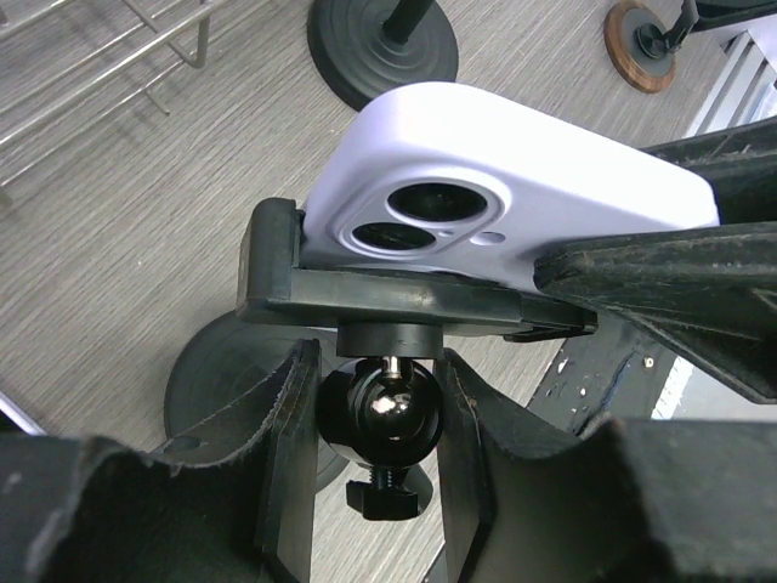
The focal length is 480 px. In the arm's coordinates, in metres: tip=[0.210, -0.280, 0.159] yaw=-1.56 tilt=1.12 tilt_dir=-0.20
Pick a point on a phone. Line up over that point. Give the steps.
Phone: at (452, 179)
Spot straight below the gripper: (378, 352)
Error right in the picture ≈ -0.024 m, after correcting for the viewing angle (in raw pixels, the point is right of the landing spot)
Error up in the picture ≈ 0.018 m
Picture right, in the arm's axes = (cos(yaw), sin(yaw)) = (cos(-1.56), sin(-1.56)) = (0.011, -1.000)
Picture up, in the arm's axes = (-sin(yaw), cos(yaw)) = (1.000, 0.011)
Move = error right × picture right + error up × picture up = -0.024 × (0.011, -1.000) + 0.018 × (1.000, 0.011) = (0.018, 0.024) m
New position = tip + move = (0.210, -0.280) + (0.018, 0.024) = (0.228, -0.256) m
Length of the move = √(0.018² + 0.024²) = 0.030 m
Lined up to begin with (within 0.02 m)? 0.030 ≥ 0.02, so no
